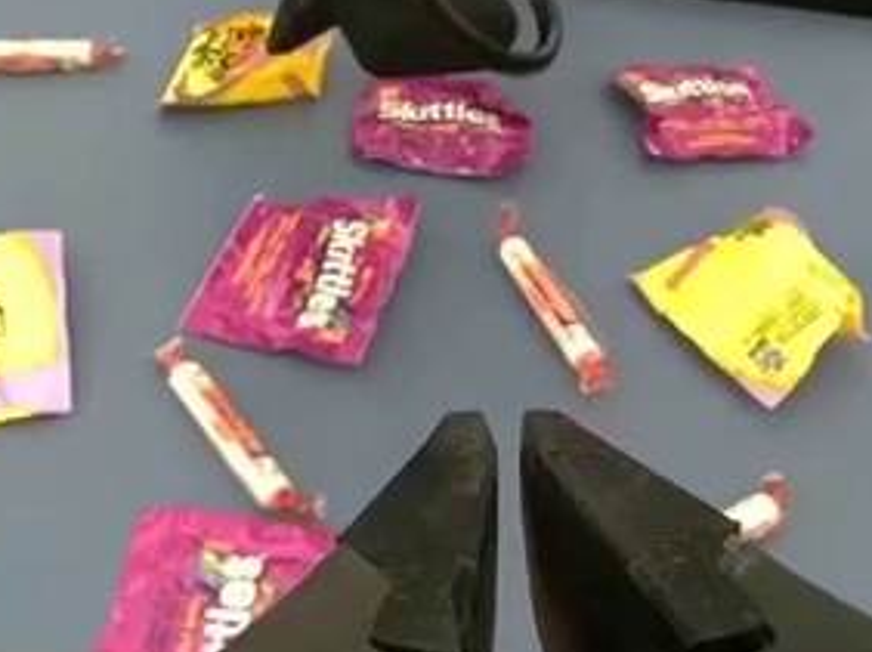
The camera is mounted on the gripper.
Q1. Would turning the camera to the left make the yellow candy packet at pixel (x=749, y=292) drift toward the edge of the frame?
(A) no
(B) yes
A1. (B)

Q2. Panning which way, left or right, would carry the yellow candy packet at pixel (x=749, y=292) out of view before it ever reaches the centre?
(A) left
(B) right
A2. (A)

